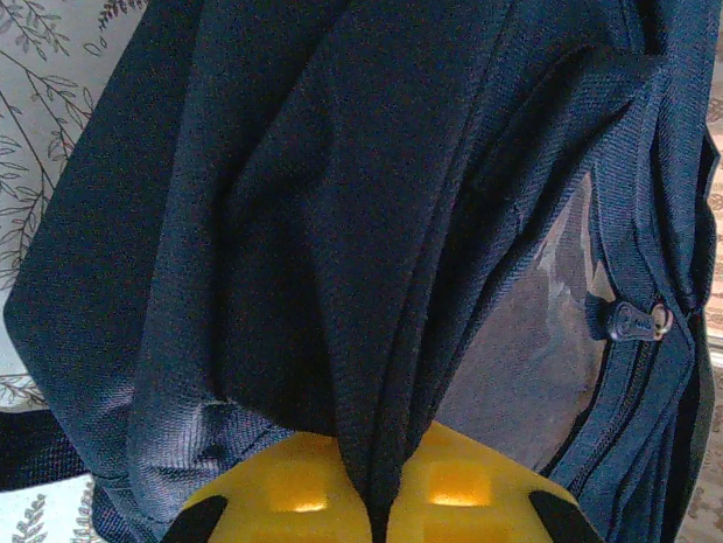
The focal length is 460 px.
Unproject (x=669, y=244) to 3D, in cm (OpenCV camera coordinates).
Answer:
(15.5, -1.3, 22.4)

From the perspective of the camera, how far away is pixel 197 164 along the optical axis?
111 millimetres

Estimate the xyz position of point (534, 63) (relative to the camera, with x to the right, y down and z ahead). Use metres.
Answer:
(0.051, -0.061, 0.132)

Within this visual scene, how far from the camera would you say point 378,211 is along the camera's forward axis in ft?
0.307

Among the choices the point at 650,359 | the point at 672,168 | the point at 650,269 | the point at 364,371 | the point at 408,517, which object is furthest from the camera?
the point at 650,359

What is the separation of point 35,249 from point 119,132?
0.142 ft

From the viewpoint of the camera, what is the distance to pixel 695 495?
682 mm

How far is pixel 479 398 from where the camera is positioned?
0.210m

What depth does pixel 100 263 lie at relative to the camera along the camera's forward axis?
13.4 centimetres

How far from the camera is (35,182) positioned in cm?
14.7

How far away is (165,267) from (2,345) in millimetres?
80

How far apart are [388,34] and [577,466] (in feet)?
0.823

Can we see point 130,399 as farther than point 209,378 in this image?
Yes

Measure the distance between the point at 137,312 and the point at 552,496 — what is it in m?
0.118

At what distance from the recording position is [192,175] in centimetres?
11.1

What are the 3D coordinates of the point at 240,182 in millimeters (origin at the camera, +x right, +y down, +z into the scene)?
(-29, -21, 109)

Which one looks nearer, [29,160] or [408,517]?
[408,517]

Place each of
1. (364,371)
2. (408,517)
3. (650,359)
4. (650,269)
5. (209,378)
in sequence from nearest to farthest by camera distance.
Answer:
1. (408,517)
2. (364,371)
3. (209,378)
4. (650,269)
5. (650,359)

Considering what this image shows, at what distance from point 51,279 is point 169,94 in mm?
65

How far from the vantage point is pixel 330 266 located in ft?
0.315

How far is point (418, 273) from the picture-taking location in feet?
0.279

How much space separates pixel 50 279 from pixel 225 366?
0.229ft
